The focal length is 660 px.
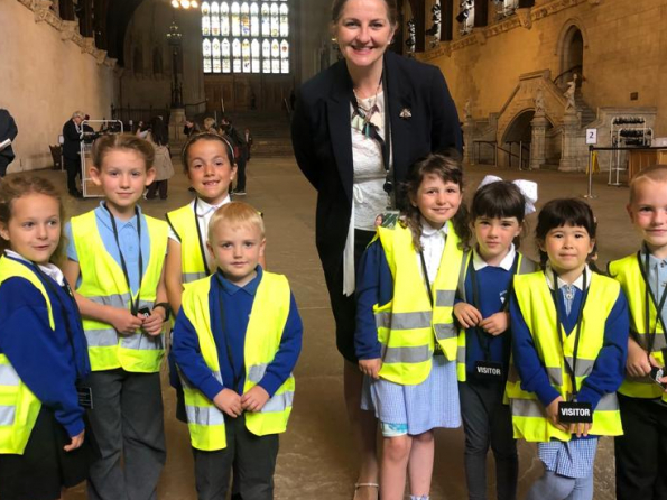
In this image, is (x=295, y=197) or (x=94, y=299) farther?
(x=295, y=197)

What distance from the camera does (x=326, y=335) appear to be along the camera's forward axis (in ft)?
14.4

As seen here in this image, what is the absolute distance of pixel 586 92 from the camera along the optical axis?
21.4m

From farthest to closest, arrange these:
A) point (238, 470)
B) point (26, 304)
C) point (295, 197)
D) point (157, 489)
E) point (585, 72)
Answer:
point (585, 72), point (295, 197), point (157, 489), point (238, 470), point (26, 304)

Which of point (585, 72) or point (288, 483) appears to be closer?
point (288, 483)

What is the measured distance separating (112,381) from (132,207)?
571 mm

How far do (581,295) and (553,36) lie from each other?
23.4 meters

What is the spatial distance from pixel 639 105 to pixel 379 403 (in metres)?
18.8

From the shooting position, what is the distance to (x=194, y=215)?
2.32 metres

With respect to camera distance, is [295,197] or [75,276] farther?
[295,197]

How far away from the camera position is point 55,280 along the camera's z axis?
187cm

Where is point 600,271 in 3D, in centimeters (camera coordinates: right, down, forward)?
(85, 7, 209)

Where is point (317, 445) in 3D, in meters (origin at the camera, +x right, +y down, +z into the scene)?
(-0.07, 0.84, 2.86)

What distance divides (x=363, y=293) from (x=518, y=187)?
0.59m

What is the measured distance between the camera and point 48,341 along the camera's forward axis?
1.75 metres

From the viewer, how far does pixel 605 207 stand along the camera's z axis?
1044 cm

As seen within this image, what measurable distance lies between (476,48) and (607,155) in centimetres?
1275

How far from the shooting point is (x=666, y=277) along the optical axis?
196cm

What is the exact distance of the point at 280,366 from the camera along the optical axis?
1.97 metres

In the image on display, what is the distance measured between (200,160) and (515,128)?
75.9 ft

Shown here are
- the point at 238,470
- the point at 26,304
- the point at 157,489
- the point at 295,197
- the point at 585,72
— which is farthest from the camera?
the point at 585,72

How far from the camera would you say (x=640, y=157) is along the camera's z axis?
13364mm

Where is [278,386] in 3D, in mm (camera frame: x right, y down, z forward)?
(-162, 402, 1960)
